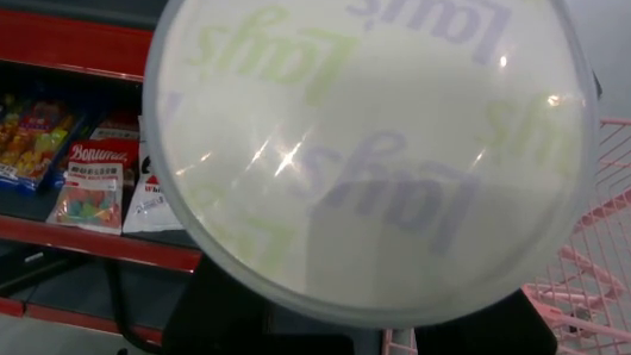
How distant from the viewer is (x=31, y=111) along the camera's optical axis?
72.9cm

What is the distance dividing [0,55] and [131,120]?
1.492 feet

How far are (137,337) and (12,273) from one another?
13.97 inches

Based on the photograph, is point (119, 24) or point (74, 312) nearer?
point (119, 24)

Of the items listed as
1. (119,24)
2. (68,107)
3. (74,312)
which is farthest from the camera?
(74,312)

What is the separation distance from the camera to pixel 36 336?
959mm

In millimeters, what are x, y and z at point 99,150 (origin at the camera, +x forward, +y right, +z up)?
(680, -386, 48)

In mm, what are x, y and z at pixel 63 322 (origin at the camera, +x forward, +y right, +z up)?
(956, -628, -361)

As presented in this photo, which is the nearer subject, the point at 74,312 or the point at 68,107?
the point at 68,107

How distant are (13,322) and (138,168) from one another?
659 millimetres

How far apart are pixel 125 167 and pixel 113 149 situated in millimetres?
45

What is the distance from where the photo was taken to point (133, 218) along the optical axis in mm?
644

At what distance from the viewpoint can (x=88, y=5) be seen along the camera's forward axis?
0.990 feet

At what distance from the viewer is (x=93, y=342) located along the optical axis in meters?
0.962

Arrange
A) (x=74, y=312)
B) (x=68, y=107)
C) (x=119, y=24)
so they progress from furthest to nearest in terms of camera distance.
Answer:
1. (x=74, y=312)
2. (x=68, y=107)
3. (x=119, y=24)

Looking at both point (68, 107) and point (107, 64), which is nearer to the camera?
point (107, 64)

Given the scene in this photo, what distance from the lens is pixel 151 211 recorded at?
2.122 ft

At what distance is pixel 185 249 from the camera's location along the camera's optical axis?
63.8 centimetres

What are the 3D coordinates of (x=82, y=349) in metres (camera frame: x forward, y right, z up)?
(0.954, -0.577, -0.427)

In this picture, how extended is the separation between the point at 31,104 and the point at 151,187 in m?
0.330

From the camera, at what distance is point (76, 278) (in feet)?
3.235

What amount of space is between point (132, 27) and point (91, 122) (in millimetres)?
541

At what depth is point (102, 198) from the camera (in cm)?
65.0
